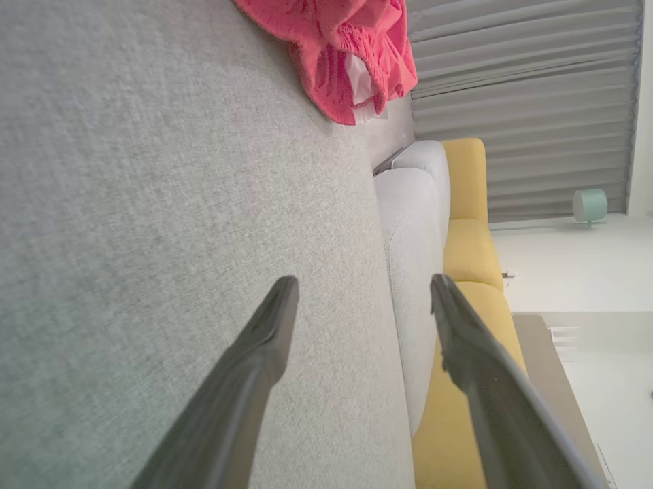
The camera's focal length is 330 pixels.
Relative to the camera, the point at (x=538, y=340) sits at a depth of 160 cm.
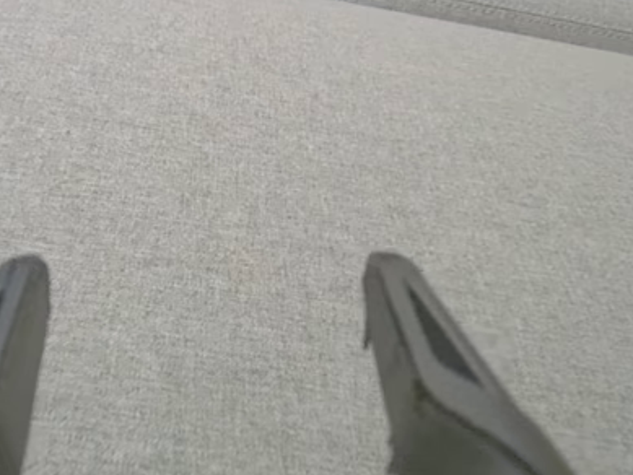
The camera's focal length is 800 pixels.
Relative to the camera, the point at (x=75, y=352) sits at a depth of 19 cm.
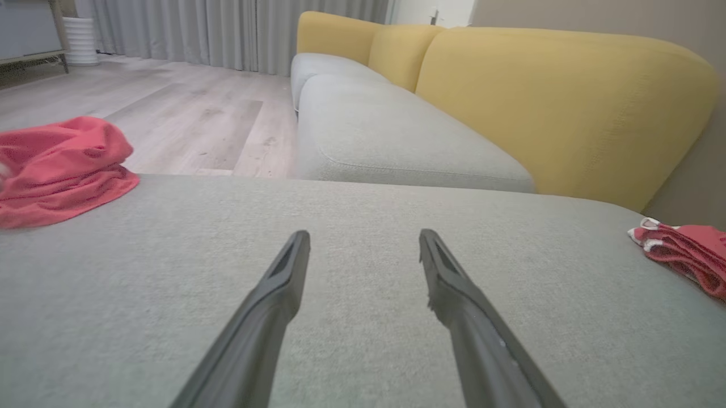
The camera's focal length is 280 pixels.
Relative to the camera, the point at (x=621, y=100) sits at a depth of 56 cm.
